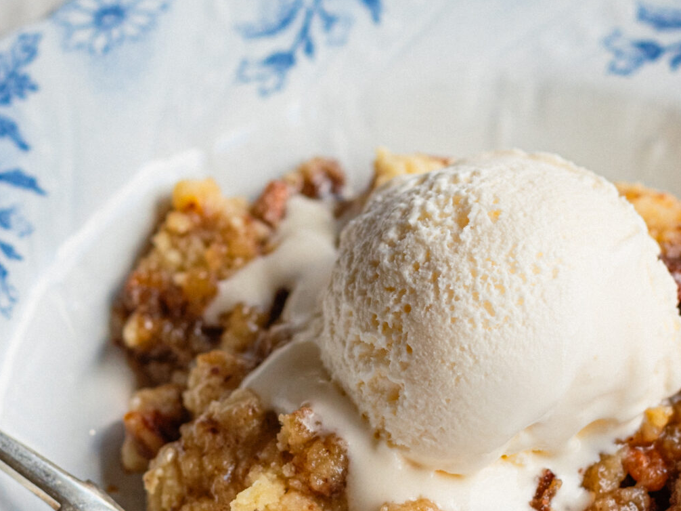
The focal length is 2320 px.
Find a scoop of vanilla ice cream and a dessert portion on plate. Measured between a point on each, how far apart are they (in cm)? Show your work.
Scoop of vanilla ice cream: pixel (499, 312), depth ≈ 34.5 cm
Dessert portion on plate: pixel (499, 455), depth ≈ 35.5 cm
Offset across the image ≈ 2.2 cm
Depth offset = 35.5 - 34.5 = 1.0 cm
Total distance = √(offset across the image² + depth offset²) = √(2.2² + 1.0²) = 2.4 cm
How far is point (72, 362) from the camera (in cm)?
37.9
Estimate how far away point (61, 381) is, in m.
0.377
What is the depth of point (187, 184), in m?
0.387
